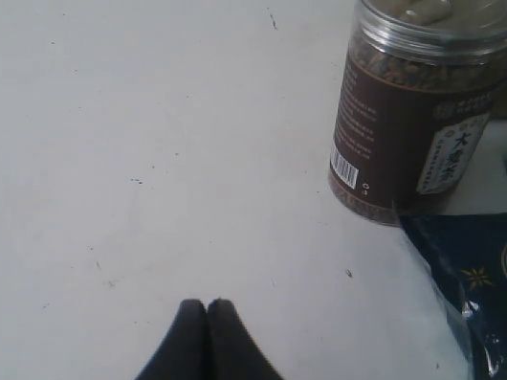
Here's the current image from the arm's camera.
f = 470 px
Q1. L/R offset to the spaghetti pack from the tips (cm)?
A1. Right: 11.9 cm

Q2. L/R offset to the dark jar from the tips (cm)?
A2. Right: 9.6 cm

Q3. Compute the distance along the gripper's forward axis from the finger tips to the dark jar. In cm, please.
A3. 11.6 cm

Q4. Does the hand have to go higher or lower in its camera image to point at the dark jar?
A4. Up

Q5. how far till the fingertips are even with the spaghetti pack
In cm, please.
A5. 8.3 cm

